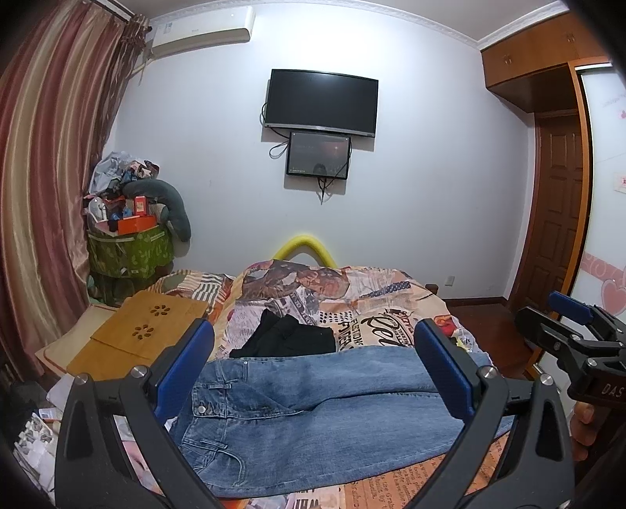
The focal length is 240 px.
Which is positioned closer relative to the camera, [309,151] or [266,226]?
[309,151]

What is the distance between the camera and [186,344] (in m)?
0.09

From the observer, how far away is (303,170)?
1485 mm

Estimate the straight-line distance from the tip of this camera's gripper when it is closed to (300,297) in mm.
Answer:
723

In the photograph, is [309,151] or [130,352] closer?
[130,352]

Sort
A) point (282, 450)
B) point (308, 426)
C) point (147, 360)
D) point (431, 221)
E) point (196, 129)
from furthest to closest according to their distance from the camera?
point (431, 221) > point (196, 129) > point (147, 360) > point (308, 426) > point (282, 450)

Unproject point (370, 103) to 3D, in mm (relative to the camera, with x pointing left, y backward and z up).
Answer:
(-379, -1358, 1003)

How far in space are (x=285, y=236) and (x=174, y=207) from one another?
0.81 m

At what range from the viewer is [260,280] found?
2.916ft

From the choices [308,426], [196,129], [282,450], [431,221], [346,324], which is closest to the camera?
[282,450]

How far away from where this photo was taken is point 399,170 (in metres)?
1.58

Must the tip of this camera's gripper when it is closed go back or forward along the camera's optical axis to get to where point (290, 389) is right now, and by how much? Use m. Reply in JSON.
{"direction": "forward", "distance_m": 0.300}

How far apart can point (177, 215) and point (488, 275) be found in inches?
107.16

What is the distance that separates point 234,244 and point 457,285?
6.319 feet

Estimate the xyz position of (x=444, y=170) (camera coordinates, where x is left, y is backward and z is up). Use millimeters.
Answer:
(-1003, -1585, 635)

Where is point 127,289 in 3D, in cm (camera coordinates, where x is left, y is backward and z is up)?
(132.4, -131.2, -26.0)

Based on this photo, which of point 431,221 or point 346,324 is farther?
point 431,221

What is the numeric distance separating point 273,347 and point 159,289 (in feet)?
2.21

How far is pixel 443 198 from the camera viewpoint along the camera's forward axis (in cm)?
165.2

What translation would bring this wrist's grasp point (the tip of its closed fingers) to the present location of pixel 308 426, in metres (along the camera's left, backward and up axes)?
(0.010, -0.187, -0.246)

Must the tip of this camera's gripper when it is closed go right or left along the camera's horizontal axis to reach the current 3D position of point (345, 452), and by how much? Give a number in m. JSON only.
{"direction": "right", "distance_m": 0.044}

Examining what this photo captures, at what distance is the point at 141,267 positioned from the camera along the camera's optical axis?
1.22 metres

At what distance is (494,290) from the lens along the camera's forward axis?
6.434 ft

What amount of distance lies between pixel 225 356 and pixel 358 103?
1.58 m

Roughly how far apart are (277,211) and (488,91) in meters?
2.18

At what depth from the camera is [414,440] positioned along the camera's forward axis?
10.40 inches

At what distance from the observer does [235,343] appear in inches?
24.25
